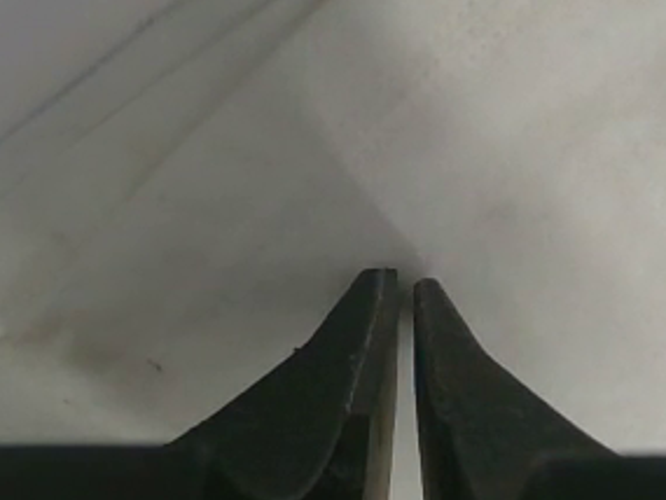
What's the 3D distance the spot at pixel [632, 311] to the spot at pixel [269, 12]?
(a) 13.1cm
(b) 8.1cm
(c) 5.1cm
b
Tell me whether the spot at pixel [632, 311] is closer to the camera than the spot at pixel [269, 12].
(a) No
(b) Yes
a
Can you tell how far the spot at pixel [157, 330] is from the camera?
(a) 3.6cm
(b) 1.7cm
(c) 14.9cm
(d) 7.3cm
c
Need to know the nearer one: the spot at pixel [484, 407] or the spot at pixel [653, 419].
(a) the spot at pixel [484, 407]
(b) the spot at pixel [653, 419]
a
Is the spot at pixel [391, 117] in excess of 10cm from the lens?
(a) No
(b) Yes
b
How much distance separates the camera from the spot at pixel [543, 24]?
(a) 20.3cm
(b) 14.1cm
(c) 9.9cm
b
